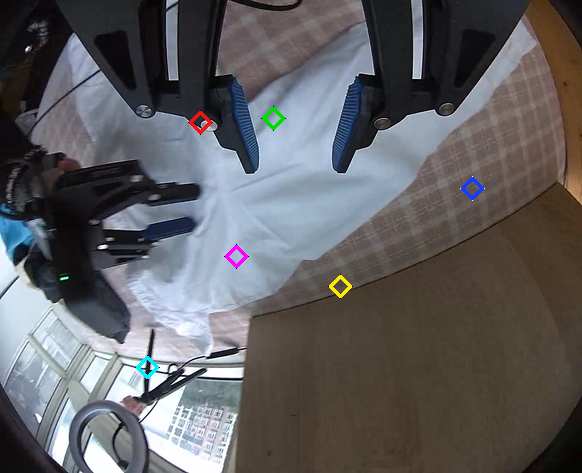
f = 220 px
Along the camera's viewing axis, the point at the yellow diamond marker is 28.1 cm out.
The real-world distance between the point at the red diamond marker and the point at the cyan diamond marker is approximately 51.5 cm.
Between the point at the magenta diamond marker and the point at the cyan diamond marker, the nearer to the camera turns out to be the point at the magenta diamond marker.
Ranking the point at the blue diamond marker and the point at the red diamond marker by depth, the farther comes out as the point at the blue diamond marker.
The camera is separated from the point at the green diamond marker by 17.3 cm.
